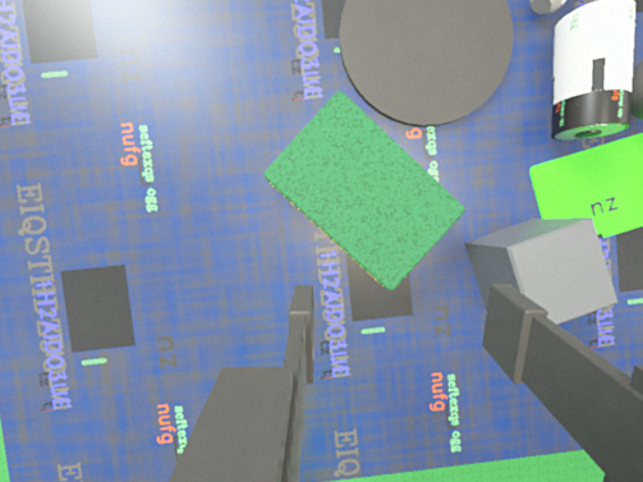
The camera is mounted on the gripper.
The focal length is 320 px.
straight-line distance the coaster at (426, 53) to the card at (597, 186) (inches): 5.1
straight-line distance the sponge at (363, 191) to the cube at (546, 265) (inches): 3.7
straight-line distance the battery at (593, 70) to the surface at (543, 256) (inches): 3.9
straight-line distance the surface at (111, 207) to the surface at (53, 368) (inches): 4.0
